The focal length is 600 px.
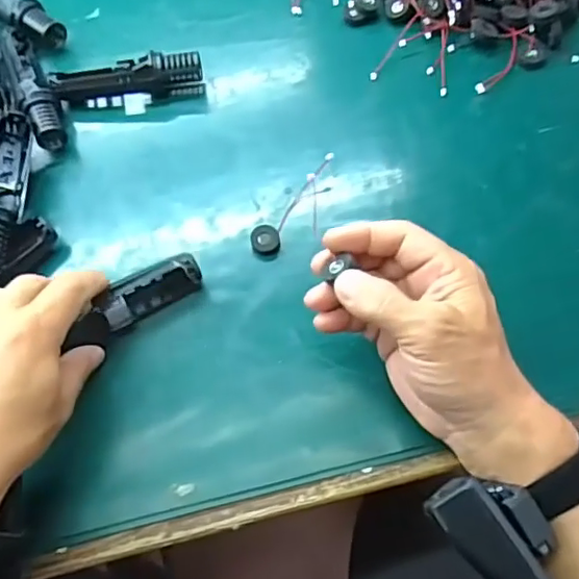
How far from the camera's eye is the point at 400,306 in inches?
12.33

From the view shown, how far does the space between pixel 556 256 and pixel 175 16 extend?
38.0cm

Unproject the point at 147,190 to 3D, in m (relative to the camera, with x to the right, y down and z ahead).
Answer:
(-0.108, -0.076, 0.457)

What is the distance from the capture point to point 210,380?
0.385m

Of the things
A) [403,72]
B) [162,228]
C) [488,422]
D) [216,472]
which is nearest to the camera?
[488,422]

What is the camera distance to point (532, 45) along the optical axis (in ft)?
1.607

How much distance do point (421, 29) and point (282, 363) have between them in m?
0.309

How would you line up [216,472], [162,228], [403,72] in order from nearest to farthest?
[216,472] → [162,228] → [403,72]

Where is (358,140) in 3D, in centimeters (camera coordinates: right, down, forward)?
(5.5, -11.8, 47.4)

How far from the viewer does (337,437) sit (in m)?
0.381

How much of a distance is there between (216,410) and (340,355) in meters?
0.089

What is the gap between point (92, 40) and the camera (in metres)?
0.526

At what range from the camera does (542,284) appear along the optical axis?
1.353 feet

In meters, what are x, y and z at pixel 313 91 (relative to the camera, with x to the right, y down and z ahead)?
(0.020, -0.162, 0.489)

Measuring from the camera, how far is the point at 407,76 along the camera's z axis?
490 mm

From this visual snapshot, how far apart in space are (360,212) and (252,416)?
6.67 inches

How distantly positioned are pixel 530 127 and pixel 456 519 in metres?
0.309

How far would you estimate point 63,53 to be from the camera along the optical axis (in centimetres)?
51.6

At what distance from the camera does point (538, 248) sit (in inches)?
16.73

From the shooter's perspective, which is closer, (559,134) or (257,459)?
(257,459)

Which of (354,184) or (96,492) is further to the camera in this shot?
(354,184)

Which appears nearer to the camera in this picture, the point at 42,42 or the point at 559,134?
the point at 559,134

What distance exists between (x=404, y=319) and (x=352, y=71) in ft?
0.880
